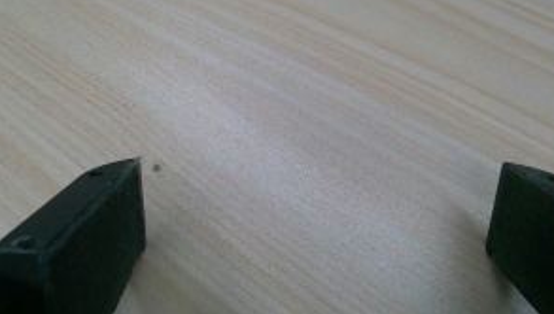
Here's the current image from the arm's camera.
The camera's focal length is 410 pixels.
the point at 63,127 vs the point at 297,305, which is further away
That's the point at 63,127.
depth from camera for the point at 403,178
It's about 11.1 cm away.
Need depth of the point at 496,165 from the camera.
Roughly 11.3 cm from the viewpoint.
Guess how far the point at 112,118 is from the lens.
The depth is 12.0 cm.
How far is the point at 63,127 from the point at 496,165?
Close to 12.3 cm.
